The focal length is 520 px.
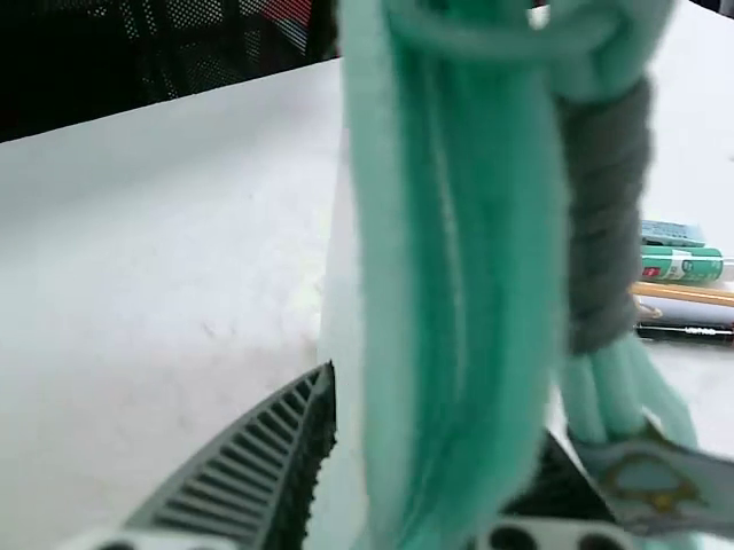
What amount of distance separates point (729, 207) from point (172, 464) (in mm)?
370

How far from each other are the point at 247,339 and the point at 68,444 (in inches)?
3.79

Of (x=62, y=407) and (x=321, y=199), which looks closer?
(x=62, y=407)

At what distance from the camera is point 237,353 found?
275 mm

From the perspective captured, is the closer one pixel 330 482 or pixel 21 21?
pixel 330 482

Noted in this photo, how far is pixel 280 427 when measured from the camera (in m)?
0.10

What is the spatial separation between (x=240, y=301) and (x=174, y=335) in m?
0.04

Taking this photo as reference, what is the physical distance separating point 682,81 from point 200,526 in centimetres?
52.2

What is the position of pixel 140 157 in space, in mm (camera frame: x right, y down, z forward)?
(-175, -91, 401)

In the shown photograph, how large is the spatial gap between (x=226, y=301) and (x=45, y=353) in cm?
10.0

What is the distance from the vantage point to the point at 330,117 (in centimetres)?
43.3

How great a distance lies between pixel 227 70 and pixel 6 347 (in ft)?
1.19

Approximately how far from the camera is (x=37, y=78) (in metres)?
0.47

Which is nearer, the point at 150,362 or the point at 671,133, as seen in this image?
the point at 150,362

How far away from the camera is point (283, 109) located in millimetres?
441

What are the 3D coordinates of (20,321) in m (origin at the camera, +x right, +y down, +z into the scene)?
(-0.202, 0.027, 0.302)

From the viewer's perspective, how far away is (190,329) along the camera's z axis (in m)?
0.29

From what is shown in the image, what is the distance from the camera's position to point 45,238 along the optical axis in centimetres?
34.7

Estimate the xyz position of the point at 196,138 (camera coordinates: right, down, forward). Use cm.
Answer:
(-13.6, -11.0, 41.5)

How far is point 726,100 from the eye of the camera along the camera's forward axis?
43.0cm

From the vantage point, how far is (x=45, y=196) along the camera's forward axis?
1.228 ft
